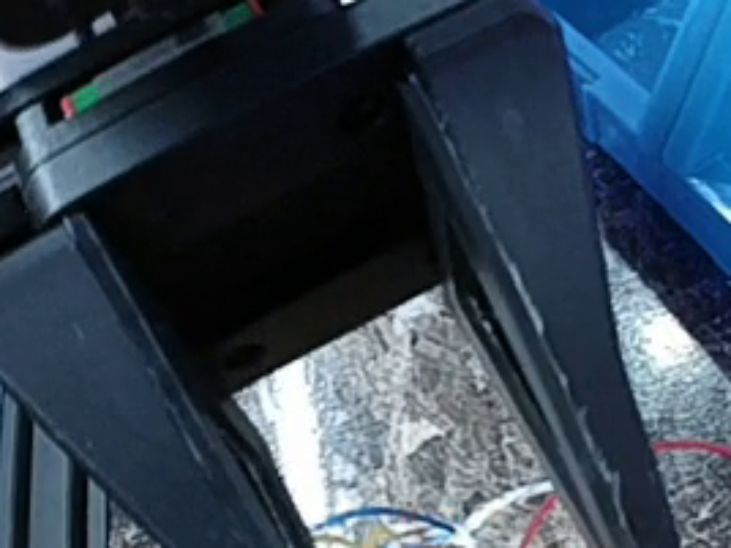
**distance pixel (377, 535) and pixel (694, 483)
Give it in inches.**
Straight-line distance, pixel (377, 535) to pixel (694, 483): 4 in.

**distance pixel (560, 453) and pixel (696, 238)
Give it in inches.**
Straight-line distance, pixel (560, 453) to pixel (696, 238): 8 in.

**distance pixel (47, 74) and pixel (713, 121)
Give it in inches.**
Straight-line distance, pixel (47, 74) to pixel (713, 121): 8 in.

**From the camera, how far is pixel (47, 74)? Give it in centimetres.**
Relative to the camera, pixel (47, 74) sits at a depth of 12 cm.

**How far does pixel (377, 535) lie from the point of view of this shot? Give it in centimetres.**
Pixel (377, 535) lies at roughly 31 cm from the camera.

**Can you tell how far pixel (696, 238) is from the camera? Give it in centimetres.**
The camera sees pixel (696, 238) at a depth of 29 cm.

